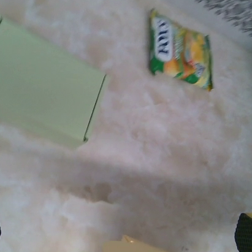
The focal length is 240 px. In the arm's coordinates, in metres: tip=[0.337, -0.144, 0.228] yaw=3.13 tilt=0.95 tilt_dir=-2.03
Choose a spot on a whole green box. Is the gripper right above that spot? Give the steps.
Whole green box: at (30, 81)
Spot straight below the gripper: (17, 225)
Gap right in the image ≈ -0.017 m (as if seen from straight overhead; perspective puts the point's pixel right of the landing spot)
Gap up in the image ≈ 0.155 m
Image right, in the arm's axes = (cos(yaw), sin(yaw)) = (cos(3.13), sin(3.13)) = (-1.000, 0.012)
Image up, in the arm's axes = (-sin(yaw), cos(yaw)) = (-0.012, -1.000)
Move = gap right · image right + gap up · image up = -0.017 · (-1.000, 0.012) + 0.155 · (-0.012, -1.000) = (0.015, -0.155) m
New position = tip + move = (0.337, -0.144) + (0.015, -0.155) = (0.352, -0.299) m
Length of the move = √(0.015² + (-0.155)²) = 0.156 m
Lined up (within 0.02 m)? 0.156 ≥ 0.02, so no
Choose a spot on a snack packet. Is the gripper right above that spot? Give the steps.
Snack packet: at (181, 41)
Spot straight below the gripper: (17, 225)
Gap right in the image ≈ 0.236 m
Gap up in the image ≈ 0.328 m
Image right, in the arm's axes = (cos(yaw), sin(yaw)) = (cos(3.13), sin(3.13)) = (-1.000, 0.012)
Image up, in the arm's axes = (-sin(yaw), cos(yaw)) = (-0.012, -1.000)
Move = gap right · image right + gap up · image up = 0.236 · (-1.000, 0.012) + 0.328 · (-0.012, -1.000) = (-0.240, -0.325) m
New position = tip + move = (0.337, -0.144) + (-0.240, -0.325) = (0.097, -0.469) m
Length of the move = √((-0.240)² + (-0.325)²) = 0.404 m
Lined up (within 0.02 m)? 0.404 ≥ 0.02, so no
